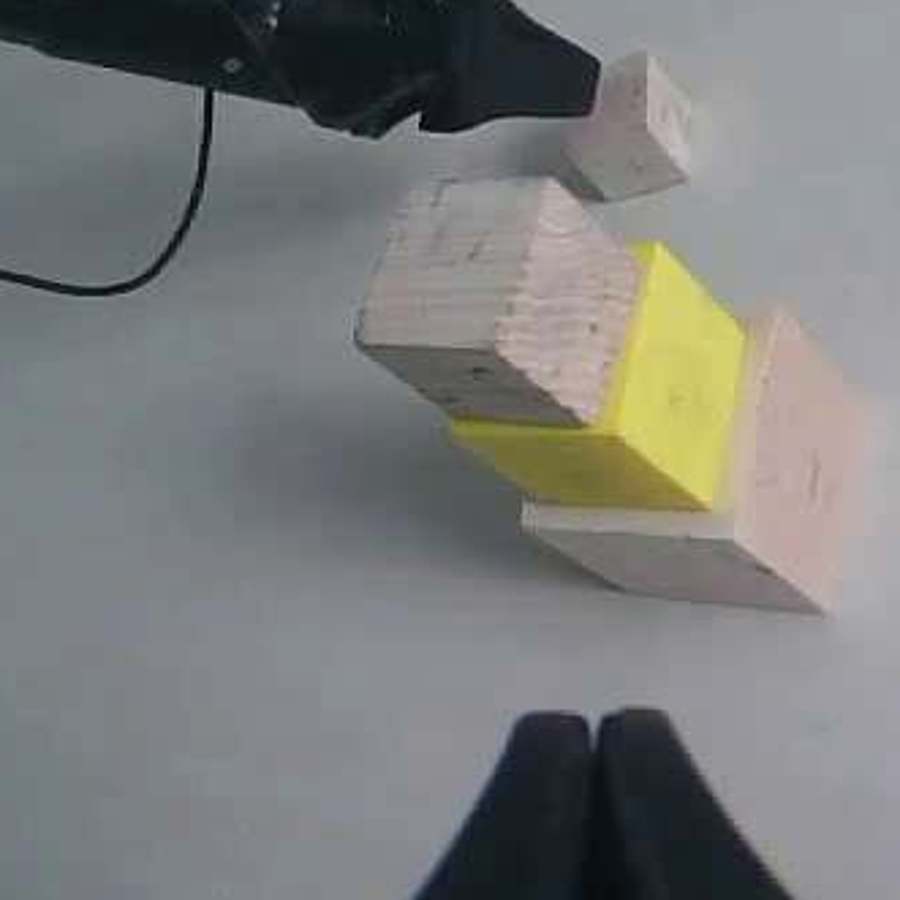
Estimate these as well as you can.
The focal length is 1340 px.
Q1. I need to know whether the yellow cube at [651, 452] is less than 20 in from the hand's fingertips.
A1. yes

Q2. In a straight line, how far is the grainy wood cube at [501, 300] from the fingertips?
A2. approx. 8.6 in

